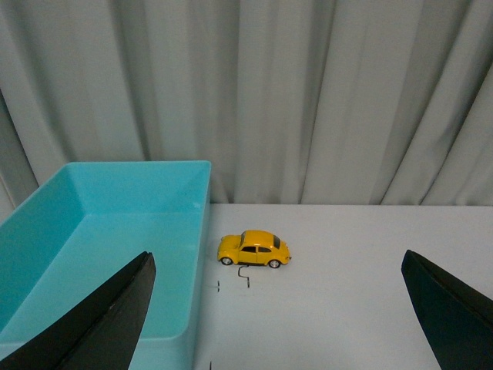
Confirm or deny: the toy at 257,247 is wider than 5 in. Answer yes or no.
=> no
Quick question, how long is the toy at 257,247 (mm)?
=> 104 mm
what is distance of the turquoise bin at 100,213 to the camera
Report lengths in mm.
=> 547 mm
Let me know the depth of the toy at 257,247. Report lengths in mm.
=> 436 mm
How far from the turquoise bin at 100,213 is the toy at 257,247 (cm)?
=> 30.1 cm
